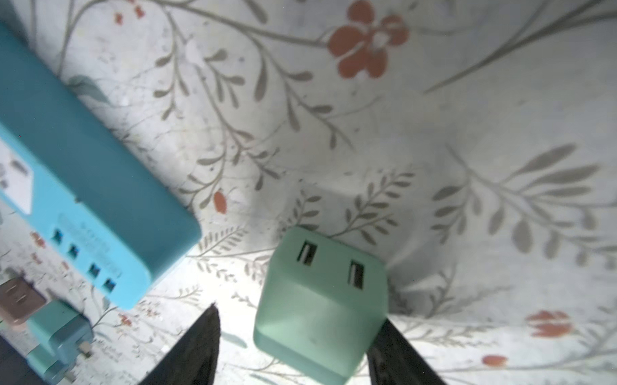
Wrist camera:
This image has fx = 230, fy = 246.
> How far does the camera sit from the spot at x=282, y=132? In cm, please.
8 cm
> For this image, determine the depth of the mint-green plug at x=320, y=308. In cm, please.
8 cm
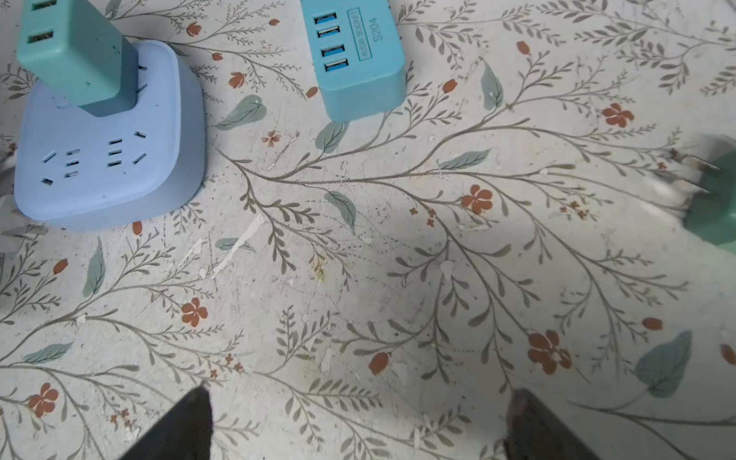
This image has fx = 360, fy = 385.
> How far does the camera sit from the teal strip at x=363, y=55? In cm, please.
19 cm
> For this image, determine the depth of the spot at x=394, y=242. In cm, please.
19 cm
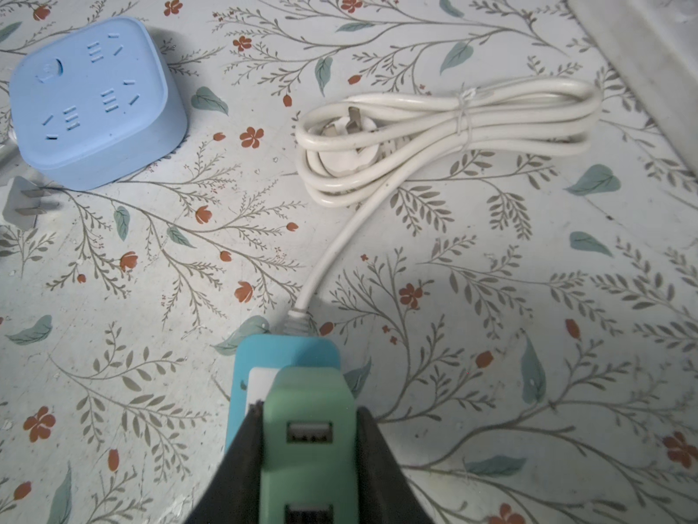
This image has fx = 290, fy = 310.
> How far does the camera sit from the green USB charger at x=309, y=404? In cm, please.
8 cm
> For this image, determine the depth of the blue power strip at x=252, y=359. In cm, please.
13 cm
